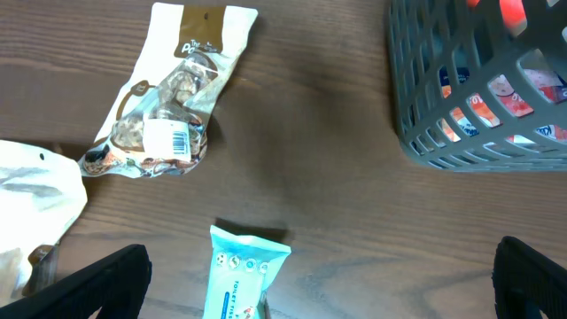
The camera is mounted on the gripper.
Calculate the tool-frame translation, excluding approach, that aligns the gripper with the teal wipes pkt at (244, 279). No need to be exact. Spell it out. Left: four centimetres, then down: fourteen centimetres.
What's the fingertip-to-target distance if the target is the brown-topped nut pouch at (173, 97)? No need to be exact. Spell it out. Twenty-six centimetres.
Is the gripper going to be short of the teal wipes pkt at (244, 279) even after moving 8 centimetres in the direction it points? Yep.
